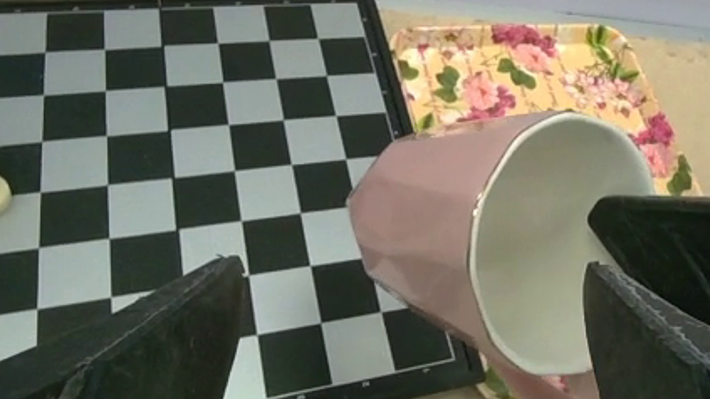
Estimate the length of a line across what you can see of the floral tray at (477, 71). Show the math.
Real size: about 22.7 cm
Opposite edges: (392, 45), (664, 118)
Size in pixels = sqrt((664 - 392)^2 + (118 - 45)^2) = 282 px
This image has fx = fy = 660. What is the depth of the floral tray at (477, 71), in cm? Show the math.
Depth = focal length * real size / size in pixels = 660 * 22.7 / 282 = 53.1 cm
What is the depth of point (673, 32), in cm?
62.6
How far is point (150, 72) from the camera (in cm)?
43.2
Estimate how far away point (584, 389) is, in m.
0.21
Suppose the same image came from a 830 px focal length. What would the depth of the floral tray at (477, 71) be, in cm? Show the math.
Depth = focal length * real size / size in pixels = 830 * 22.7 / 282 = 66.8 cm
